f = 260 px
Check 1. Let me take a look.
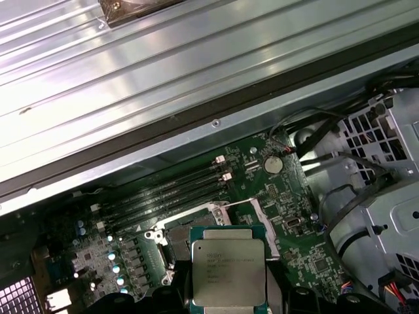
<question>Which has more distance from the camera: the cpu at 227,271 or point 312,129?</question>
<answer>Point 312,129</answer>
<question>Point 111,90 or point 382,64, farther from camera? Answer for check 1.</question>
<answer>Point 111,90</answer>
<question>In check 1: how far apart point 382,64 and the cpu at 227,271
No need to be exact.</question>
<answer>6 in</answer>
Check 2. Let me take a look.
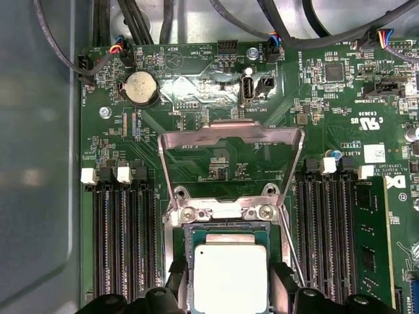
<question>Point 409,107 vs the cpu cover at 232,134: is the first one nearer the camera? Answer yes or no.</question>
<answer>No</answer>
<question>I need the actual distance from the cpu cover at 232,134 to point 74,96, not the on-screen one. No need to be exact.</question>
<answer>4 in</answer>
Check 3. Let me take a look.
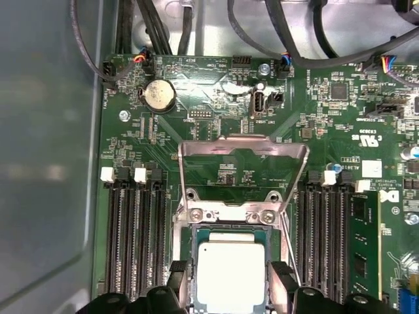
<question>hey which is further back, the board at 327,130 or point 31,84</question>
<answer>The board at 327,130</answer>
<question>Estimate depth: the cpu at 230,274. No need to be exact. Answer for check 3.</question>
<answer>6 in</answer>
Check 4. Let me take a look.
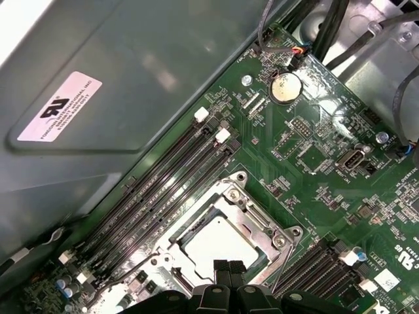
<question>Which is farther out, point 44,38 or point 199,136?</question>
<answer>Point 199,136</answer>
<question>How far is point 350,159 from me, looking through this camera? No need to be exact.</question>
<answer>7 in</answer>
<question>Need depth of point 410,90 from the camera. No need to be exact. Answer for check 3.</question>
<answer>7 in</answer>
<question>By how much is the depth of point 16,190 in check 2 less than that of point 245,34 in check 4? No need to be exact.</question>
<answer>2 in</answer>
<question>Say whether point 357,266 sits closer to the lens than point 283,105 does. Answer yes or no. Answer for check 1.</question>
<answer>No</answer>
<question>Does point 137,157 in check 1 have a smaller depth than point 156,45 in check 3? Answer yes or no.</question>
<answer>Yes</answer>
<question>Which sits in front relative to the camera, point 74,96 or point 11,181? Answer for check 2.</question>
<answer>Point 11,181</answer>
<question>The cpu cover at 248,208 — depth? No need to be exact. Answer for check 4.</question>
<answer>7 in</answer>
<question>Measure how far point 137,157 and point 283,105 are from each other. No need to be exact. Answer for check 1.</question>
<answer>4 in</answer>
